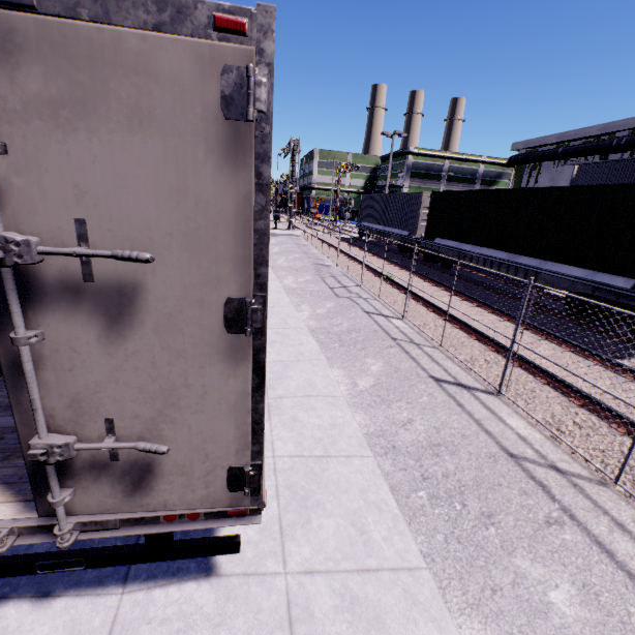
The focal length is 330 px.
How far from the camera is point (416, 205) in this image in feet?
65.9

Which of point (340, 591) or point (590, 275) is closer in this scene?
point (340, 591)

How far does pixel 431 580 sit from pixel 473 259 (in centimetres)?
1417

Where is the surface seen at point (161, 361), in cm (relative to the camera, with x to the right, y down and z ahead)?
(-86, 24, 184)

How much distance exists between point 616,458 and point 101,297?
6.22 meters

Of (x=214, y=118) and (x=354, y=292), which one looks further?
(x=354, y=292)

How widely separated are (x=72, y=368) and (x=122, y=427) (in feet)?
1.42

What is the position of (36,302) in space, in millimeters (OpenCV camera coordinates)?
(-1390, -76, 1660)

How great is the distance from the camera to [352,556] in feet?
9.75

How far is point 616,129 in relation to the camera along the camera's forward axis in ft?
79.9

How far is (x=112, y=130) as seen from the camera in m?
1.46

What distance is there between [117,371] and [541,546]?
14.0ft

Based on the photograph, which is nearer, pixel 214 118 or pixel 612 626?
pixel 214 118

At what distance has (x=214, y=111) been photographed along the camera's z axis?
4.84 ft

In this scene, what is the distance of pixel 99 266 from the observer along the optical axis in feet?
5.37

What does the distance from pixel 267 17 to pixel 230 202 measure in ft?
2.51

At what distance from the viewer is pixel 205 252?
1.67 metres

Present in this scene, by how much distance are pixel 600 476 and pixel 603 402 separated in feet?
5.35

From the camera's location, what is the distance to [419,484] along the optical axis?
14.4 ft

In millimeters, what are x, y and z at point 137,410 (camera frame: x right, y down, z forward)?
(-1032, 528, 1917)

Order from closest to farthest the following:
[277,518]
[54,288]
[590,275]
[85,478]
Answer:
[54,288]
[85,478]
[277,518]
[590,275]

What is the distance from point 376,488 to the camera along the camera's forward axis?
370cm

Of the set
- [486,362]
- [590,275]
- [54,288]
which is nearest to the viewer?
[54,288]
